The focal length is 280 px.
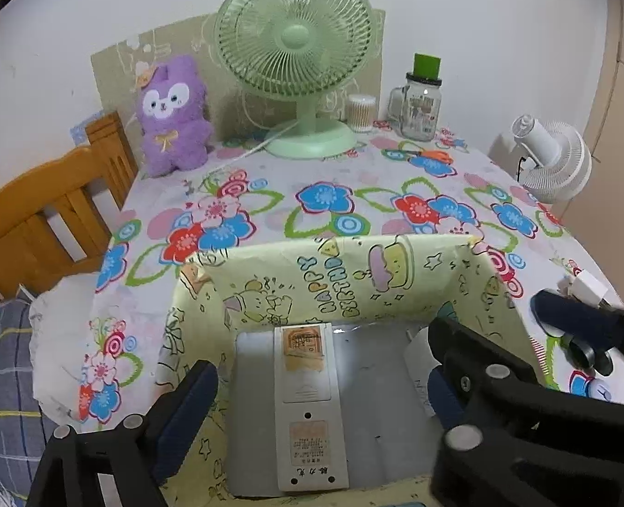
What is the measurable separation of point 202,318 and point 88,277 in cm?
38.5

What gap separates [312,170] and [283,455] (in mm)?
385

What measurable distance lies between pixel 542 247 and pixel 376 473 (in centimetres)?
36.7

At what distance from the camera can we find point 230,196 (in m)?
0.390

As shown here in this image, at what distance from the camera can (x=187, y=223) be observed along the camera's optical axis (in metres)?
0.351

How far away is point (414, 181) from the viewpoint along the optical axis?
40.7cm

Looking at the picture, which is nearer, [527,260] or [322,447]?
[322,447]

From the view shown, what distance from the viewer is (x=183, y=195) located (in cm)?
40.3

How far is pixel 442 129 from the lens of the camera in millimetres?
593

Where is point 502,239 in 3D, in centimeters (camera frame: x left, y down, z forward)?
(-25.0, -2.6, 31.4)

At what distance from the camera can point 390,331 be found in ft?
0.723

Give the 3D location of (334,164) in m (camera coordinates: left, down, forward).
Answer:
(-0.036, -0.146, 0.444)

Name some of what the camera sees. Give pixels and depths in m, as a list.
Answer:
- box (409, 267): 0.182 m

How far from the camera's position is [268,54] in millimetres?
300

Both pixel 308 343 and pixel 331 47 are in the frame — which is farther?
pixel 331 47

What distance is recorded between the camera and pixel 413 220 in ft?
1.106

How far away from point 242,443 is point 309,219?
25.5 centimetres

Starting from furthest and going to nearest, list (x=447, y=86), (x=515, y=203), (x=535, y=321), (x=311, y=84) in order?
(x=447, y=86) > (x=515, y=203) > (x=311, y=84) > (x=535, y=321)
